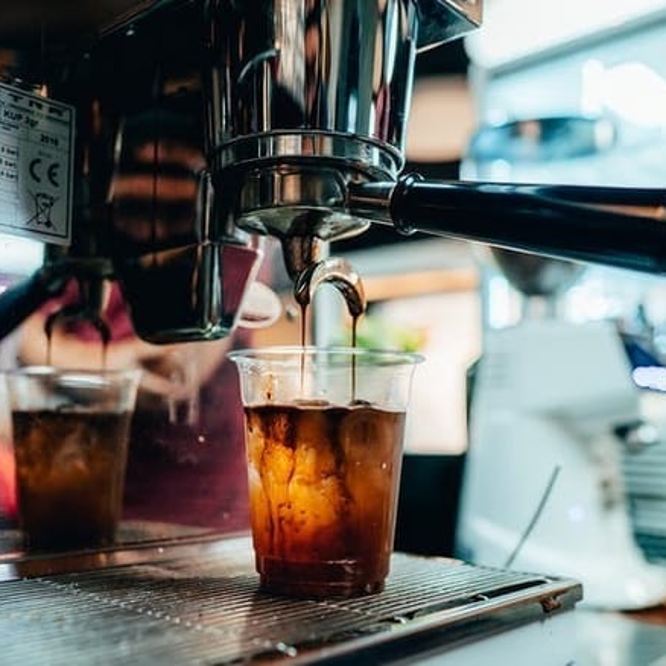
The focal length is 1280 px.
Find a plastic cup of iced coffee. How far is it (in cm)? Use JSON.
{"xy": [323, 466], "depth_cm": 53.4}
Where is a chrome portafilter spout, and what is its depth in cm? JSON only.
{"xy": [336, 280], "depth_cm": 54.4}
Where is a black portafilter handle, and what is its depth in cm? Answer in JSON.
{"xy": [552, 219], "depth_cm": 48.1}
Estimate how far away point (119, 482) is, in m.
0.642
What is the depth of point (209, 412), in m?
0.708
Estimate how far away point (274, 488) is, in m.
0.547
